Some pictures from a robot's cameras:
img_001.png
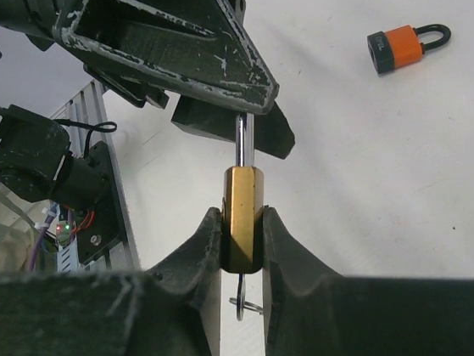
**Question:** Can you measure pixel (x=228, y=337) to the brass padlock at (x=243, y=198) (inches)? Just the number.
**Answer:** 7.8

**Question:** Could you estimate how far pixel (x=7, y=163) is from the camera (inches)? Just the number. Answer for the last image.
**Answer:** 13.5

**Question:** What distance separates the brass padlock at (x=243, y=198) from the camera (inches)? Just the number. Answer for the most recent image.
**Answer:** 4.9

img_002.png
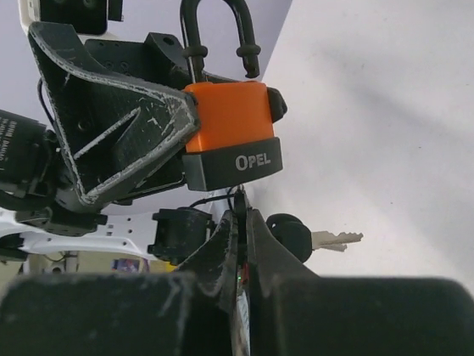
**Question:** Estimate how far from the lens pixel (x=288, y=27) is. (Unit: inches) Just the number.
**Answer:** 22.1

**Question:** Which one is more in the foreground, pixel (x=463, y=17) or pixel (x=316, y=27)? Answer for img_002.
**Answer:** pixel (x=463, y=17)

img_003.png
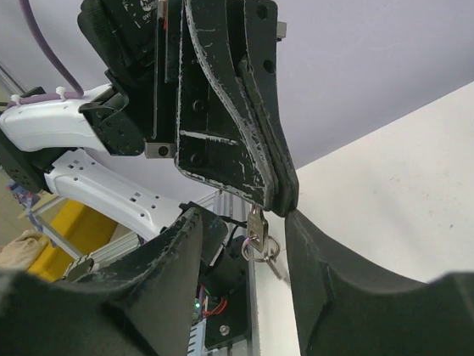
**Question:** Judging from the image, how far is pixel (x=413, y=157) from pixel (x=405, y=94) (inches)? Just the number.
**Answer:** 9.3

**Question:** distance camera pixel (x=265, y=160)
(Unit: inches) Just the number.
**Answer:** 5.5

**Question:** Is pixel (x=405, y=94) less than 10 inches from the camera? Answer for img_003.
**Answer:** No

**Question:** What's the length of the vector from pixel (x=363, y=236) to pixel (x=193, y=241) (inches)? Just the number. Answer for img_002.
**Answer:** 9.8

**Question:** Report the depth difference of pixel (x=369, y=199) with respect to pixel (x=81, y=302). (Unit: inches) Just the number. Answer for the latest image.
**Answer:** 17.9

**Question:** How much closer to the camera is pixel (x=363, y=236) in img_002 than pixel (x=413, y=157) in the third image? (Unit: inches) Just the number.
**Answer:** 8.9

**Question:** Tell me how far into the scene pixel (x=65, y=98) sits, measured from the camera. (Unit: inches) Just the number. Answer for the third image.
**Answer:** 14.5

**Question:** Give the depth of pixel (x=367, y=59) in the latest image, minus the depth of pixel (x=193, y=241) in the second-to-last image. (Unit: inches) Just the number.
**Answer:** 7.2

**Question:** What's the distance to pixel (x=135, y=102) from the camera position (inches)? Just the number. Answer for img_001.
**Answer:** 7.5

